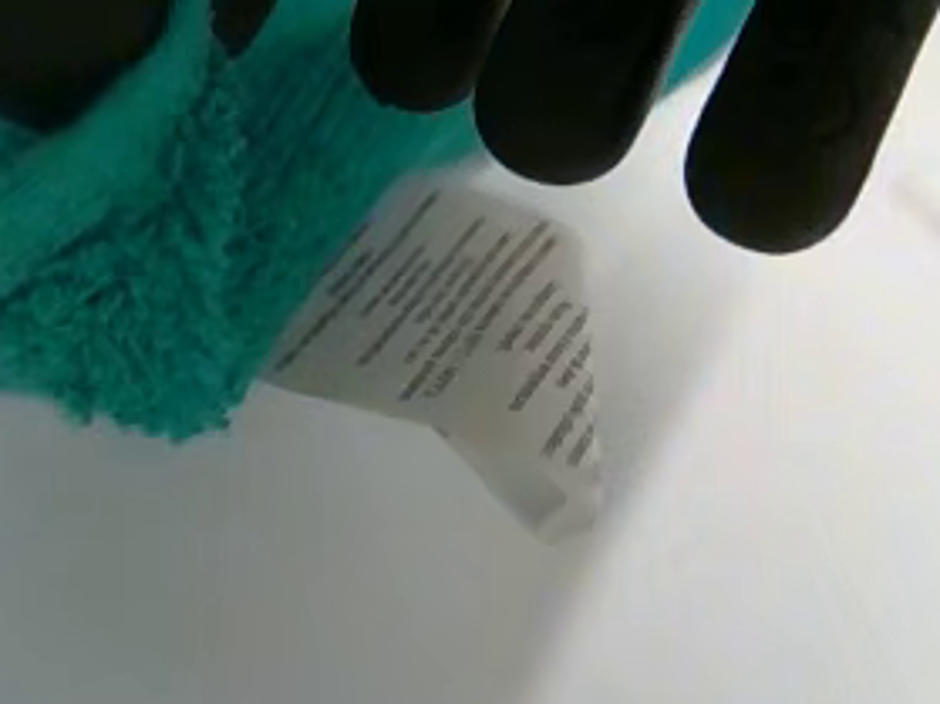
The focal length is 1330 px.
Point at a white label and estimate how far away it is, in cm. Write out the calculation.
Position in the image: (463, 341)
Edge pixels: (339, 263), (599, 407)
Size in pixels = √((599 - 339)² + (407 - 263)²) = 297 px
Real size ≈ 4.4 cm
Distance from the camera = focal length · real size / size in pixels = 1330 · 4.4 / 297 = 19.7 cm
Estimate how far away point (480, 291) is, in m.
0.199
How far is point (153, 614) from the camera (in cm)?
14.7
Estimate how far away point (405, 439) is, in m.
0.177
